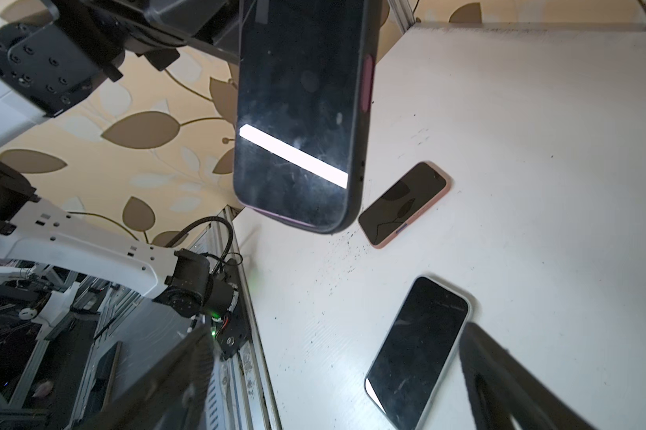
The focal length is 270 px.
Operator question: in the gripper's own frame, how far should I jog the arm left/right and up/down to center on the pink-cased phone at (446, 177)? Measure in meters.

Right: 0.176 meters / down: 0.085 meters.

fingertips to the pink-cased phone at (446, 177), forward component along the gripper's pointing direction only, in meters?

0.316 meters.

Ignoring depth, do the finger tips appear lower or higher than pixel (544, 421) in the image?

Higher.

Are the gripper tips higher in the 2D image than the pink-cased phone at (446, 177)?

No.

